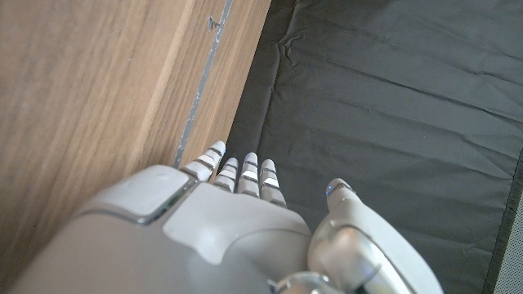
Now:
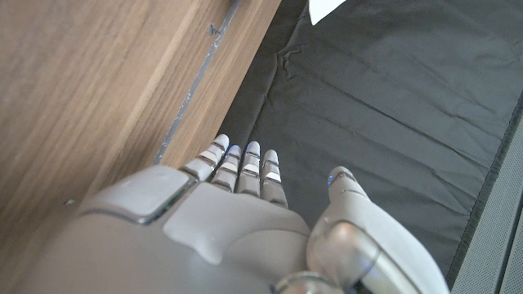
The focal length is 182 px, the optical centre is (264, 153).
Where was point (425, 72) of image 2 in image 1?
[439, 32]
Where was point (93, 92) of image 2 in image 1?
[106, 95]
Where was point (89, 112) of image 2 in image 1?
[105, 116]
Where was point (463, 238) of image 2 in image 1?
[508, 204]
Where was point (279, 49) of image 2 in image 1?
[280, 38]
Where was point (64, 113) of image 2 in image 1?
[81, 119]
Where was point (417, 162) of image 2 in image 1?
[443, 130]
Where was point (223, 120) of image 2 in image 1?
[233, 120]
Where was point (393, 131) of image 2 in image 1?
[412, 101]
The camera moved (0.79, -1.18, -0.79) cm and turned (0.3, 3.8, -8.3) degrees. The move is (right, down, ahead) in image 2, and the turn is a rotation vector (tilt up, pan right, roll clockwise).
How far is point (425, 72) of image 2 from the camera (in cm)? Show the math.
Match in image 1: (439, 32)
Lens distortion: small, but non-square pixels can throw off triangulation
Depth by eye ~ 56.6 cm
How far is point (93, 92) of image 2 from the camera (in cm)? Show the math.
Match in image 1: (106, 95)
Lens distortion: small
With the camera's turn undone = (106, 95) rotated by (-0.3, -3.8, 8.3) degrees = (95, 68)
Parallax in y = 68 - 92 = -24 px
Pixels from centre = 68 - 153 = -85 px
Depth = (focal length * move down - pixels from centre * move ahead) / parallax = (182 * (-1.18) - (-85) * (-0.79)) / (-24) = (-214.76 - 67.15) / (-24) = -281.91 / (-24) = 11.7 cm
